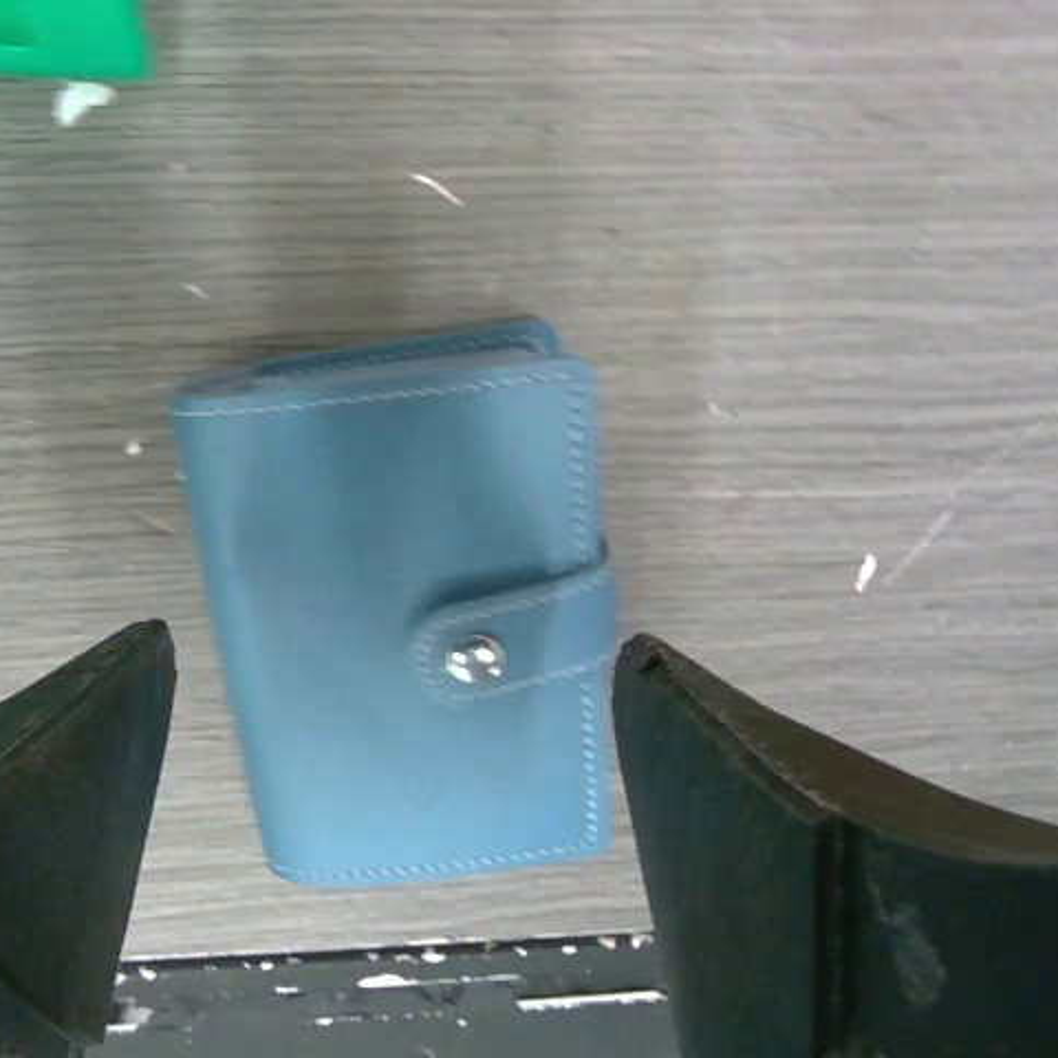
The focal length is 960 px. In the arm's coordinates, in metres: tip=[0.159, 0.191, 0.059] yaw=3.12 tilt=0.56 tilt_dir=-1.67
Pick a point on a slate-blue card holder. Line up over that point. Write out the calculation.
Slate-blue card holder: pixel (384, 461)
Going straight down, the gripper lands at: (386, 604)
Error right in the image ~ -0.001 m
Error up in the image ~ 0.026 m
Image right, in the arm's axes = (cos(yaw), sin(yaw)) = (cos(3.12), sin(3.12)) = (-1.000, 0.022)
Image up, in the arm's axes = (-sin(yaw), cos(yaw)) = (-0.022, -1.000)
Move = error right * image right + error up * image up = -0.001 * (-1.000, 0.022) + 0.026 * (-0.022, -1.000) = (0.000, -0.026) m
New position = tip + move = (0.159, 0.191) + (0.000, -0.026) = (0.159, 0.165) m
Length of the move = sqrt(0.000**2 + (-0.026)**2) = 0.026 m
Lined up before the move (within 0.02 m)? 0.026 >= 0.02, so no
